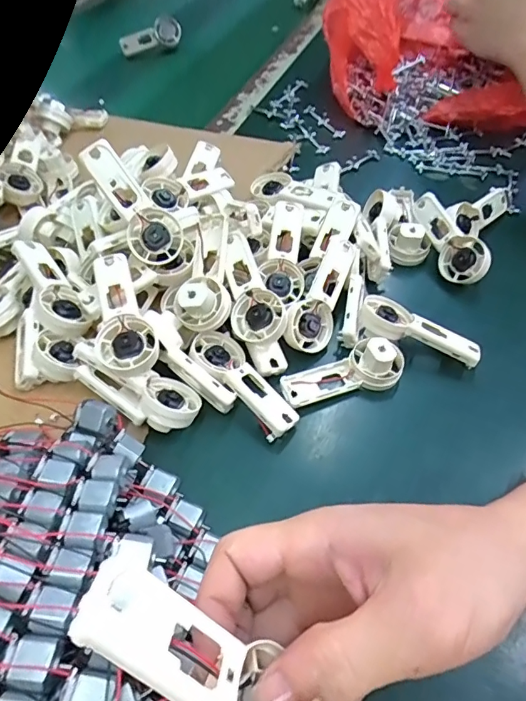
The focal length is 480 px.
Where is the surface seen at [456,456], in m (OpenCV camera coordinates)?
(0.143, 0.079, 0.353)

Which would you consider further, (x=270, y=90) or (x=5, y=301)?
(x=270, y=90)

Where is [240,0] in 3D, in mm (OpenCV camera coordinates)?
(-44, -675, 917)

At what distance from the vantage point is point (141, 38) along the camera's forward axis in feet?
2.35

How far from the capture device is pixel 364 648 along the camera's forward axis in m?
0.15

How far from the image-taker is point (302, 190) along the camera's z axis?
433 millimetres

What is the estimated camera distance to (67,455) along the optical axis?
0.28 m

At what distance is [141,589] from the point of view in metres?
0.14

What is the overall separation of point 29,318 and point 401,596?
30.5 centimetres

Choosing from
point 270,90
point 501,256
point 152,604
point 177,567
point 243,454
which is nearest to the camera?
point 152,604

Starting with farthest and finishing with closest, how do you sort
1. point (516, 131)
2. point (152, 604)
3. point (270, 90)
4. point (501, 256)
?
point (270, 90), point (516, 131), point (501, 256), point (152, 604)

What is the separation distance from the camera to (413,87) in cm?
59.0

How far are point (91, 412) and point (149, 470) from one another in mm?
53

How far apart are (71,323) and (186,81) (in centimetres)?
57.9

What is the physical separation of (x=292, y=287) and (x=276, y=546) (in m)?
0.24

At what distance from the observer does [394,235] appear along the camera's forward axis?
0.44 m

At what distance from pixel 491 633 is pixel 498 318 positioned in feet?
0.97

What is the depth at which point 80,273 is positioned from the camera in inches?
14.82

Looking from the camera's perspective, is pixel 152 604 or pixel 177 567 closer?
pixel 152 604

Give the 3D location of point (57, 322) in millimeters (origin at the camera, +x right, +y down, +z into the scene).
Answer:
(-143, -19, 333)

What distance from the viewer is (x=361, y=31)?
1.768 ft

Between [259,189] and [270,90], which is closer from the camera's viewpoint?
[259,189]

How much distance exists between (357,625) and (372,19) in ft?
2.00
